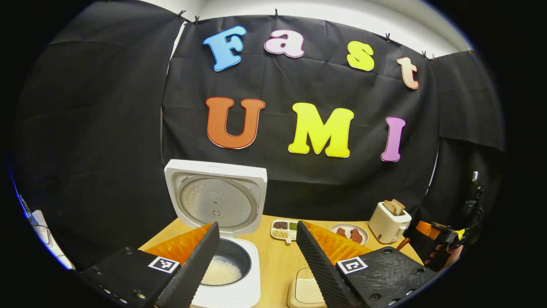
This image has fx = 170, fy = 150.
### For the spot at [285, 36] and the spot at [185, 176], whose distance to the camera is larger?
The spot at [285, 36].

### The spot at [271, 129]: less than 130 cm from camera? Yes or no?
Yes.

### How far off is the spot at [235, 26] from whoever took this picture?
69.2 cm.

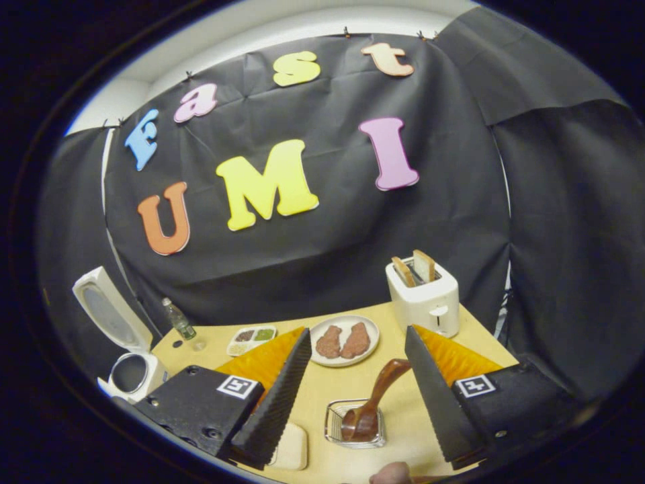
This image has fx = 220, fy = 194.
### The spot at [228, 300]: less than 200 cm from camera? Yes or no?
Yes.

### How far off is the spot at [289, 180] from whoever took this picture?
75.6 cm.

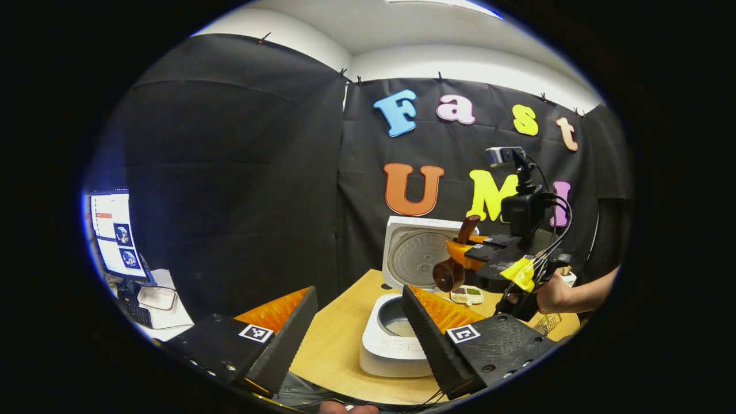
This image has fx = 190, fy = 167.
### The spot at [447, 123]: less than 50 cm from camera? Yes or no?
No.

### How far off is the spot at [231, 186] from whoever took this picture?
53.6 cm.

